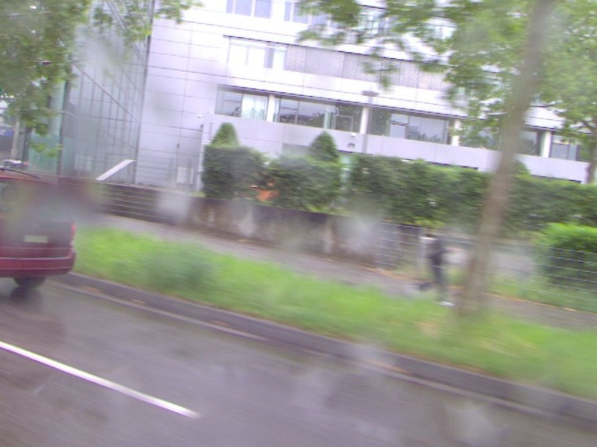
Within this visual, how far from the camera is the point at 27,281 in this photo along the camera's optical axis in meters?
7.10

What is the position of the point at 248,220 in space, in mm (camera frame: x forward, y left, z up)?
(20848, 1666, 115)

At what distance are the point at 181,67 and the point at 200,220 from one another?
2980 cm

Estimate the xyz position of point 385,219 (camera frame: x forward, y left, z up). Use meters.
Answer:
(19.79, -2.59, 0.13)

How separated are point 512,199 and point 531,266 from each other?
10.8 meters

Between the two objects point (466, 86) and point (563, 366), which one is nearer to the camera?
point (563, 366)

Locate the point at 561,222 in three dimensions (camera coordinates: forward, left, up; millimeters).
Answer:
(20326, -7933, 26)

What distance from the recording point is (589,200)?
795 inches

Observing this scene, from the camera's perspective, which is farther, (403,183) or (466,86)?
(403,183)

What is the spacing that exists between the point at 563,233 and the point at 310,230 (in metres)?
6.96

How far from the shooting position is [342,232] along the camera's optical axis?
19259 mm

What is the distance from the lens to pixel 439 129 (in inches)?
2102

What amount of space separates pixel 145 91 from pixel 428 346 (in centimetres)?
4456

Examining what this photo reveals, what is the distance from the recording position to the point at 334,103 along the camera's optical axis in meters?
51.2

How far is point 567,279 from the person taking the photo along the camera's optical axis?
53.6ft

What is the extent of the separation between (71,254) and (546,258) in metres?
13.2

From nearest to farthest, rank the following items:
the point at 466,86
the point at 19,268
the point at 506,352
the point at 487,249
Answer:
the point at 19,268 < the point at 506,352 < the point at 487,249 < the point at 466,86

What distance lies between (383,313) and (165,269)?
122 inches

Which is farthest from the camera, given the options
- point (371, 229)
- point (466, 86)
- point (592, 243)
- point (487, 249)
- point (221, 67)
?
point (221, 67)

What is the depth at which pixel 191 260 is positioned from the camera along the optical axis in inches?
351

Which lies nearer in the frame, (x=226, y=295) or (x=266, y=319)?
(x=266, y=319)

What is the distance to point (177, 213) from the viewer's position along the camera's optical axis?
2282cm

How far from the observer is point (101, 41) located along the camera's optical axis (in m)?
17.9
